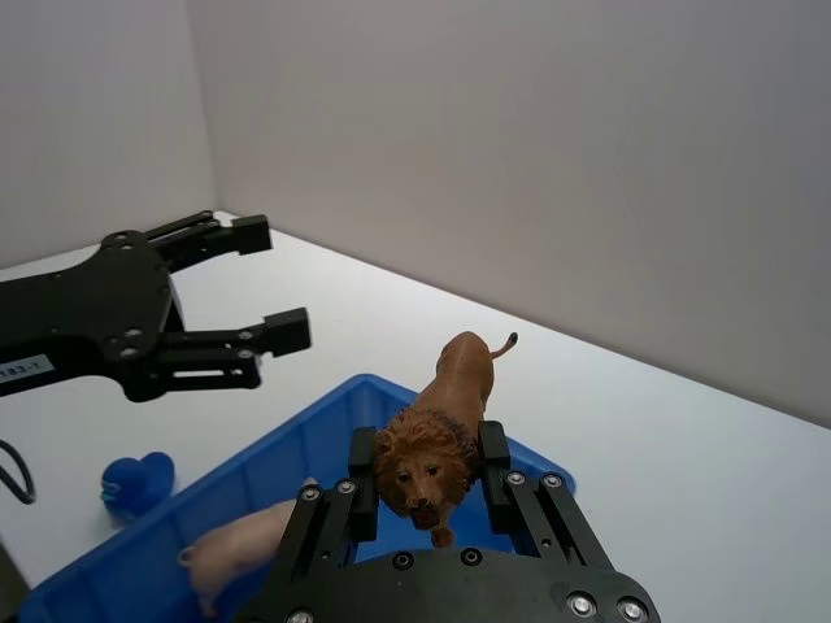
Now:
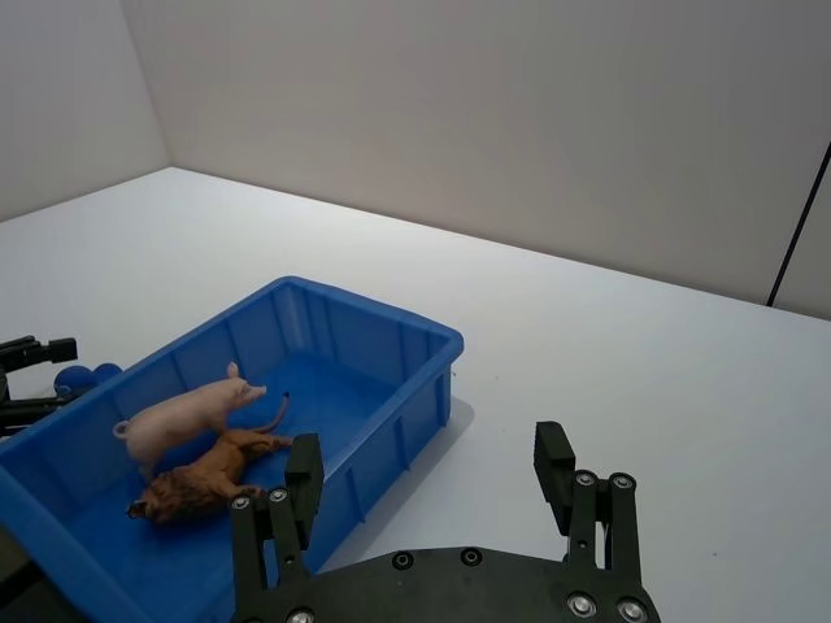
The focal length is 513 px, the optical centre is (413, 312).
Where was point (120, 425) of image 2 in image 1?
[184, 551]
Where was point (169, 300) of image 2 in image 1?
hidden
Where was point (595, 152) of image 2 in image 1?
[694, 261]
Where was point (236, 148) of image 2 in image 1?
[294, 203]
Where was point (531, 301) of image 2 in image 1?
[615, 415]
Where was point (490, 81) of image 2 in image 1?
[583, 174]
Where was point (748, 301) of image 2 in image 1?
out of view
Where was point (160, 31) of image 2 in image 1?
[233, 83]
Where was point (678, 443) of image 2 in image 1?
out of view
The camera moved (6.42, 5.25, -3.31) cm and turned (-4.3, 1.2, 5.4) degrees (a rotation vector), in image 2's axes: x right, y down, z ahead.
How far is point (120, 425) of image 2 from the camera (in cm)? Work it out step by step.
Same point in image 1: (184, 551)
Lens distortion: small
Without the rotation = (184, 551) rotated by (4.3, -1.2, -5.4) degrees = (200, 528)
Shift in y = 528 − 425 = 103 px
Pixels from centre = 528 − 312 = 216 px
Depth = (focal length × move down − pixels from centre × move ahead) / shift = (513 × 5.25 − 216 × (-3.31)) / 103 = (2693.25 − (-714.96)) / 103 = 3408.21 / 103 = 33.1 cm
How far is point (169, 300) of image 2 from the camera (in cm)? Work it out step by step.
Same point in image 1: hidden, so can't triangulate
Depth ≈ 55.7 cm
